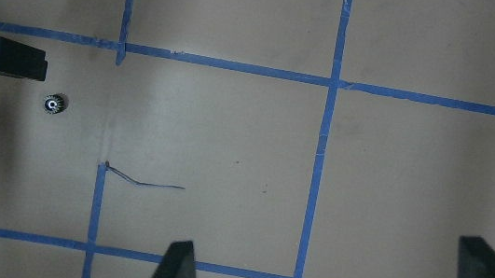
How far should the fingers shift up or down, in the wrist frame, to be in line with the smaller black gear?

up 0.008 m

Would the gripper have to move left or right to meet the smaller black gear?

left

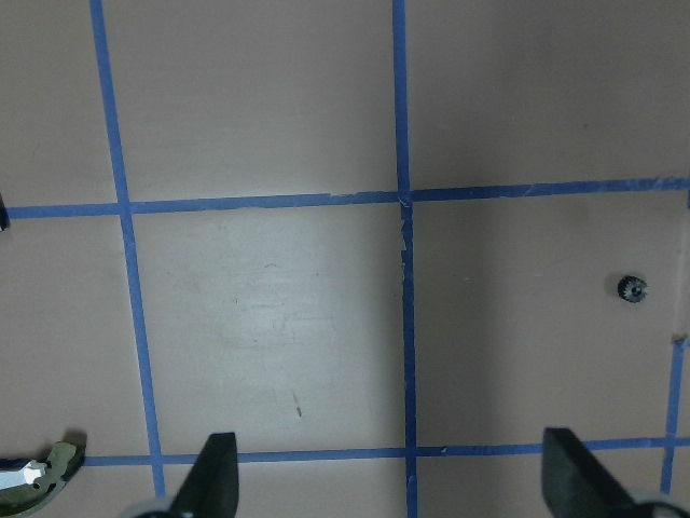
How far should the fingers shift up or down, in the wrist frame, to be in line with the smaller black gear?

up 0.003 m

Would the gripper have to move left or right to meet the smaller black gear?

right

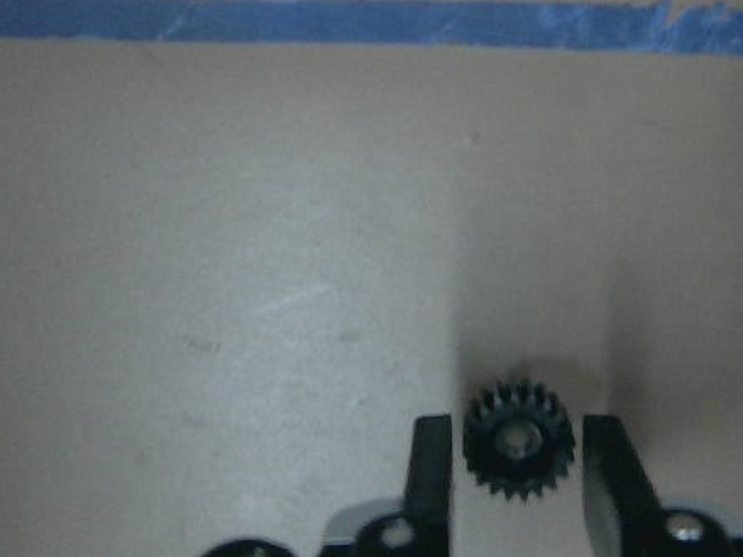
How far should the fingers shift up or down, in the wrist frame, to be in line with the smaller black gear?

up 0.006 m

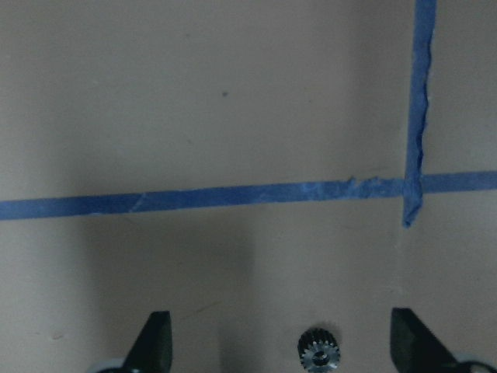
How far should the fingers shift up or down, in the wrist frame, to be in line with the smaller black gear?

down 0.031 m

